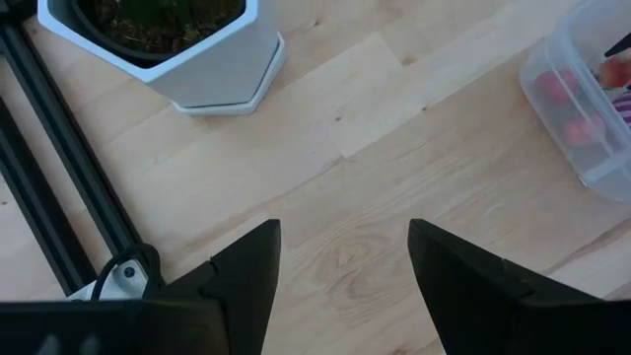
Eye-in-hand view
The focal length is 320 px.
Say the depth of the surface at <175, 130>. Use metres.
0.319 m.

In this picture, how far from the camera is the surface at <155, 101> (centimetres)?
32.2 cm.

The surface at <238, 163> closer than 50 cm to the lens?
Yep.

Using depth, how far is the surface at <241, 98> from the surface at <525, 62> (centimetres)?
27.8 cm.

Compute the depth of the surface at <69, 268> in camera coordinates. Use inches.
11.6 in.

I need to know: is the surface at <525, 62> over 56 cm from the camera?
Nope.

